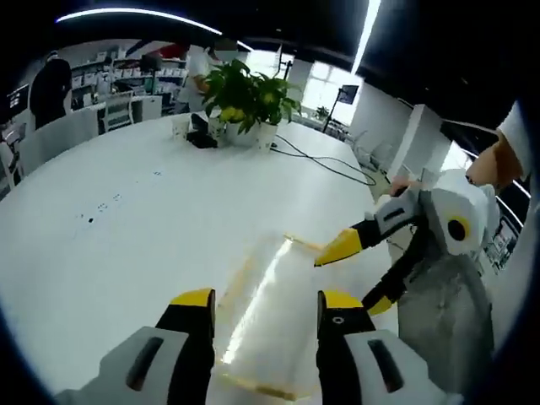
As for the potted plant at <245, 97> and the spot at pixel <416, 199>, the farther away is the potted plant at <245, 97>.
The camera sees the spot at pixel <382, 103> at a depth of three hundred eighty-one centimetres.
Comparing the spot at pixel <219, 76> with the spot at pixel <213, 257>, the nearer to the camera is the spot at pixel <213, 257>.
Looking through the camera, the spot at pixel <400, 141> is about four hundred centimetres away.
